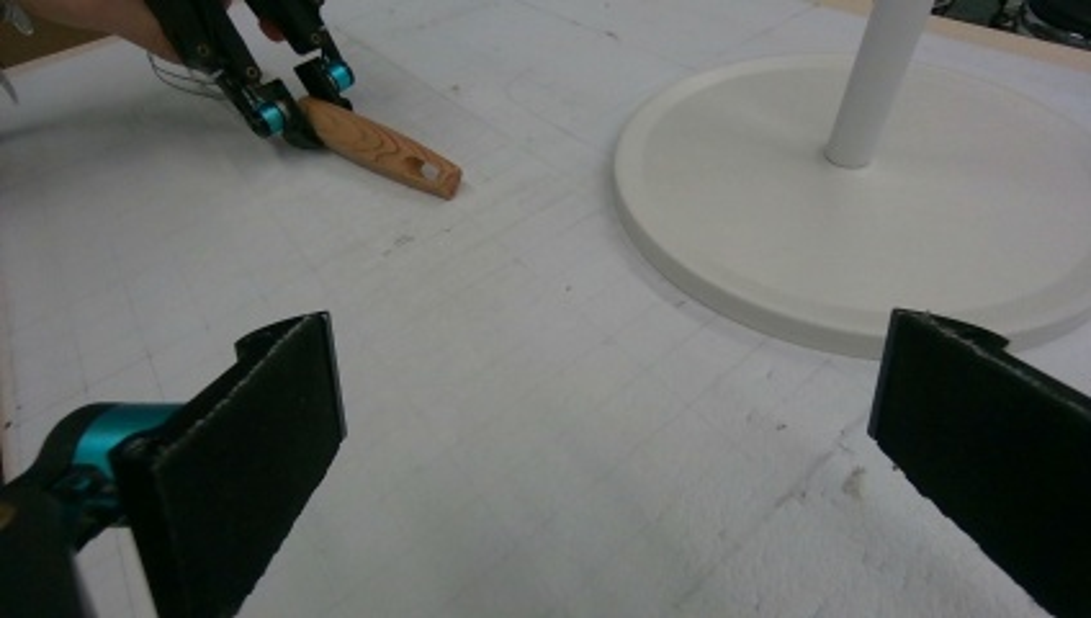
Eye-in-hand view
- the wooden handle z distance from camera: 0.289 metres.
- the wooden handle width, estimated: 0.022 metres.
